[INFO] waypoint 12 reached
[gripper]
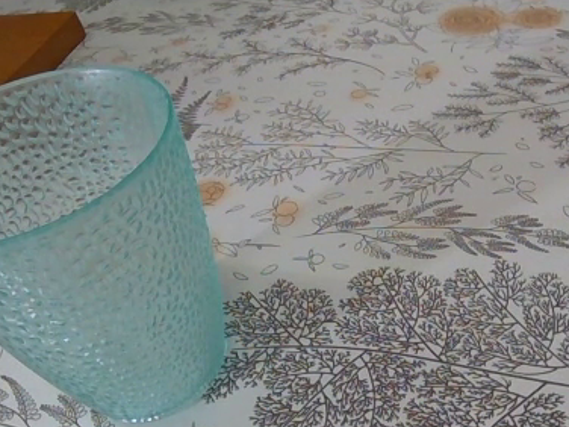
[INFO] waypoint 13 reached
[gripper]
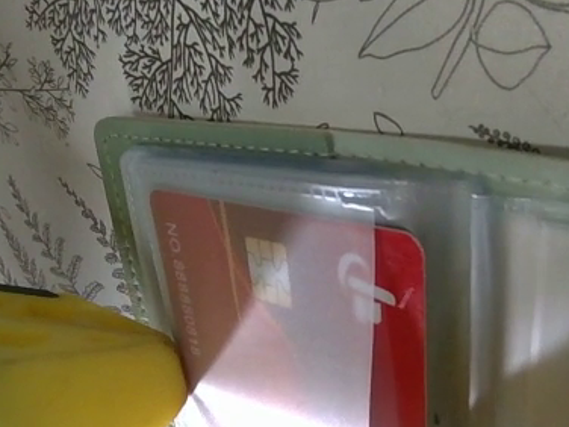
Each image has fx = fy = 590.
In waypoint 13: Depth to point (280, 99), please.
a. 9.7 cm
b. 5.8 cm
a. 9.7 cm
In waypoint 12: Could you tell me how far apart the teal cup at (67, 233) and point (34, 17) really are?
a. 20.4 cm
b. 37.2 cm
b. 37.2 cm
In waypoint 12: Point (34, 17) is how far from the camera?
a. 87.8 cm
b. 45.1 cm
b. 45.1 cm
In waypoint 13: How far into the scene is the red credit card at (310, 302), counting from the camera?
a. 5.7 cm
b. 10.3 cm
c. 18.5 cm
b. 10.3 cm
